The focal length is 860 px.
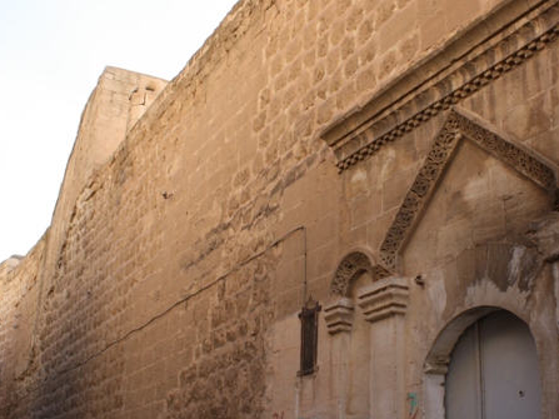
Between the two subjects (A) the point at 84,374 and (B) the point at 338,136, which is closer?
(B) the point at 338,136

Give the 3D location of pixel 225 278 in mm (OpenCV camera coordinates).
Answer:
(-483, 621, 7789)

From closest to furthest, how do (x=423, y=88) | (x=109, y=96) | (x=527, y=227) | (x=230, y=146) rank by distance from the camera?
1. (x=527, y=227)
2. (x=423, y=88)
3. (x=230, y=146)
4. (x=109, y=96)

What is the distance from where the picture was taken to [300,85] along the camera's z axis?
7.04m

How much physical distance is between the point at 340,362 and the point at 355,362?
0.42 feet

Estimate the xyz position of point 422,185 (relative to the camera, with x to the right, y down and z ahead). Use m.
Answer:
(0.85, -0.14, 5.09)

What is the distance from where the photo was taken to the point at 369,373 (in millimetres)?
5307

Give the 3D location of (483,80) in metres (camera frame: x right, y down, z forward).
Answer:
(1.13, -0.71, 4.74)

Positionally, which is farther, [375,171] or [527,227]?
[375,171]

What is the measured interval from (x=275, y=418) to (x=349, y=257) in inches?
57.1

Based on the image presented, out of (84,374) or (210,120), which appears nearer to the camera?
(210,120)

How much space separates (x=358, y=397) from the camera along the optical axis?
5.39m

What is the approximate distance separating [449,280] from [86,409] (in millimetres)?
7878

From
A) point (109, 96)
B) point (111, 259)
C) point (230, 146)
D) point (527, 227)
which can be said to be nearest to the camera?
point (527, 227)

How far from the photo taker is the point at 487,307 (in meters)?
4.47

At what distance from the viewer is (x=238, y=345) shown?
724cm

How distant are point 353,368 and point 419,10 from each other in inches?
92.6

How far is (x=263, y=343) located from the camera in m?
6.78

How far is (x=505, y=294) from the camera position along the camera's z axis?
4304 millimetres

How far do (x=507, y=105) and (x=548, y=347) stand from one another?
134 centimetres

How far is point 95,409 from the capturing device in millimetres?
11039

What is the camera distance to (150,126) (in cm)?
1098

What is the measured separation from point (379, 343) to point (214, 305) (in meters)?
2.99
